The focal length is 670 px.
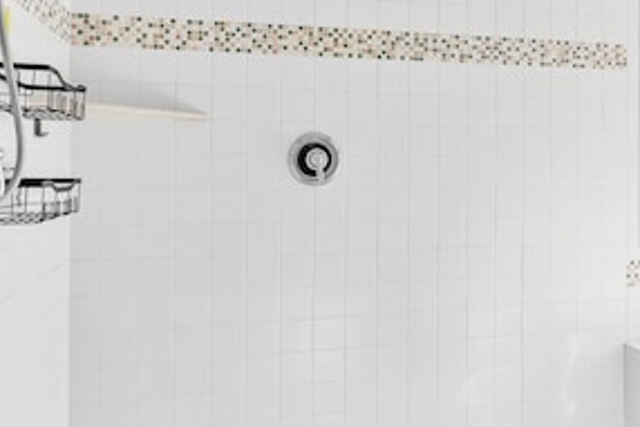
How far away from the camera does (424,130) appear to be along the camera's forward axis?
2569 mm

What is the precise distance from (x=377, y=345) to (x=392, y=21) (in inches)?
49.0

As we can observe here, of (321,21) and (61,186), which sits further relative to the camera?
(321,21)

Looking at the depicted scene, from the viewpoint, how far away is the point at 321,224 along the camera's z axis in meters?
2.53

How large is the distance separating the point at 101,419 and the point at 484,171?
1.66m

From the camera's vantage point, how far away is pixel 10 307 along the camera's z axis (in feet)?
5.97

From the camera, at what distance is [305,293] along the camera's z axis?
2.53 metres

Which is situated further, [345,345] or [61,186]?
[345,345]

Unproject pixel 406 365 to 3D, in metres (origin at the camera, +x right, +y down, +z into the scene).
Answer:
(0.35, 0.59, 2.62)

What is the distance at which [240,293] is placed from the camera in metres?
2.50

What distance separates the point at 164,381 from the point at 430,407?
1006 mm

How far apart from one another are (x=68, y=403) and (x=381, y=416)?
3.64 ft

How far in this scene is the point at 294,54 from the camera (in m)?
2.46

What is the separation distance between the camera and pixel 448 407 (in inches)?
104

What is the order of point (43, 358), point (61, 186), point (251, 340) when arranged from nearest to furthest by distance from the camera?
point (61, 186)
point (43, 358)
point (251, 340)

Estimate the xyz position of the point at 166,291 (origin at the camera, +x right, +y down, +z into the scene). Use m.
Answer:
(-0.53, 0.27, 2.46)

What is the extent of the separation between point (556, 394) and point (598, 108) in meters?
1.21

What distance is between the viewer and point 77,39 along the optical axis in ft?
7.74

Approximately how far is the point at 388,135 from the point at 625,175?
1.07m

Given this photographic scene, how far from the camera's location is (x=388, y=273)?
2582mm

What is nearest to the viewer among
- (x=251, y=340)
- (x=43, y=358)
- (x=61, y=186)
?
(x=61, y=186)

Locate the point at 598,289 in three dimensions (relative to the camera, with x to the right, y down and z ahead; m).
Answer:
(1.18, 0.32, 2.74)

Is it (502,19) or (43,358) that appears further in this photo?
(502,19)
